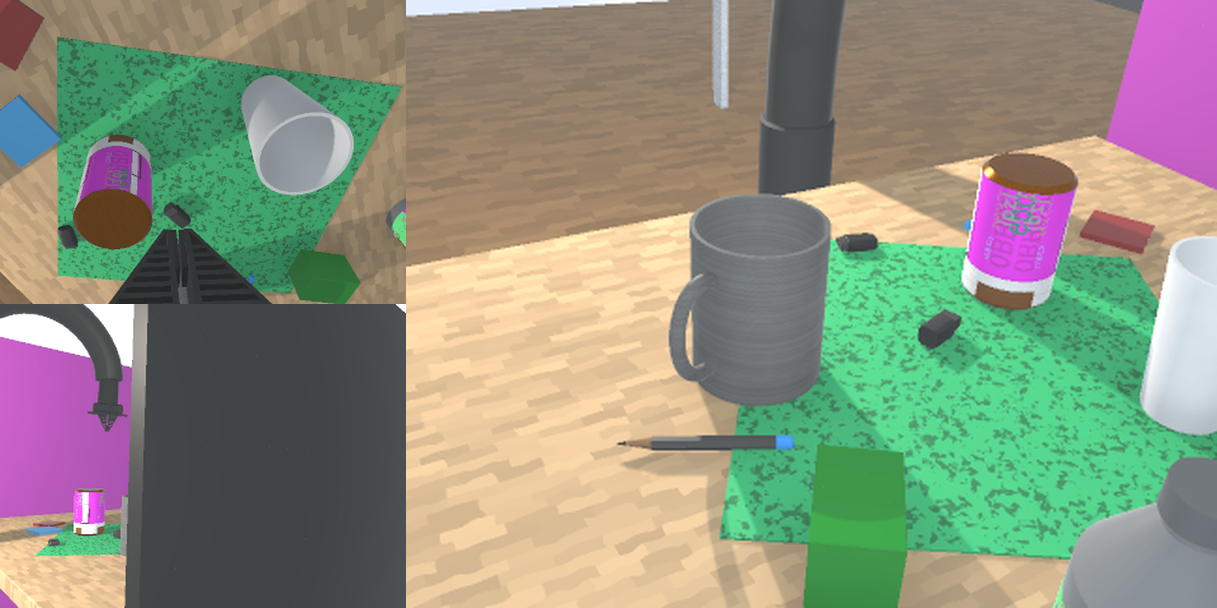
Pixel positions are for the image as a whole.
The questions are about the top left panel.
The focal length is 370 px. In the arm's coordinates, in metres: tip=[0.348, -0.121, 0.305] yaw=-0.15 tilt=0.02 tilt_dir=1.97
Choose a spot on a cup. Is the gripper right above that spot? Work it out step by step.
Cup: at (296, 144)
Going straight down, the gripper lands at: (158, 45)
Gap right in the image ≈ 0.133 m
Gap up in the image ≈ -0.083 m
Image right, in the arm's axes = (cos(yaw), sin(yaw)) = (cos(-0.15), sin(-0.15)) = (0.989, -0.149)
Image up, in the arm's axes = (-sin(yaw), cos(yaw)) = (0.149, 0.989)
Move = gap right × image right + gap up × image up = 0.133 × (0.989, -0.149) + (-0.083) × (0.149, 0.989) = (0.119, -0.102) m
Target = tip + move = (0.348, -0.121) + (0.119, -0.102) = (0.467, -0.223) m
Distance to move = √(0.119² + (-0.102)²) = 0.157 m
Lined up (within 0.02 m)? 0.157 ≥ 0.02, so no
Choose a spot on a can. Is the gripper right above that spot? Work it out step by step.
Can: at (114, 194)
Going straight down, the gripper lands at: (158, 45)
Gap right in the image ≈ -0.043 m
Gap up in the image ≈ -0.097 m
Image right, in the arm's axes = (cos(yaw), sin(yaw)) = (cos(-0.15), sin(-0.15)) = (0.989, -0.149)
Image up, in the arm's axes = (-sin(yaw), cos(yaw)) = (0.149, 0.989)
Move = gap right × image right + gap up × image up = -0.043 × (0.989, -0.149) + (-0.097) × (0.149, 0.989) = (-0.057, -0.090) m
Target = tip + move = (0.348, -0.121) + (-0.057, -0.090) = (0.291, -0.211) m
Distance to move = √((-0.057)² + (-0.090)²) = 0.107 m
Lined up (within 0.02 m)? 0.107 ≥ 0.02, so no
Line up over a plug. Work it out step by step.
Plug: at (176, 215)
Going straight down, the gripper lands at: (158, 45)
Gap right in the image ≈ 0.019 m
Gap up in the image ≈ -0.202 m
Image right, in the arm's axes = (cos(yaw), sin(yaw)) = (cos(-0.15), sin(-0.15)) = (0.989, -0.149)
Image up, in the arm's axes = (-sin(yaw), cos(yaw)) = (0.149, 0.989)
Move = gap right × image right + gap up × image up = 0.019 × (0.989, -0.149) + (-0.202) × (0.149, 0.989) = (-0.011, -0.203) m
Target = tip + move = (0.348, -0.121) + (-0.011, -0.203) = (0.337, -0.324) m
Distance to move = √((-0.011)² + (-0.203)²) = 0.203 m
Lined up already (within 0.02 m)? 0.203 ≥ 0.02, so no
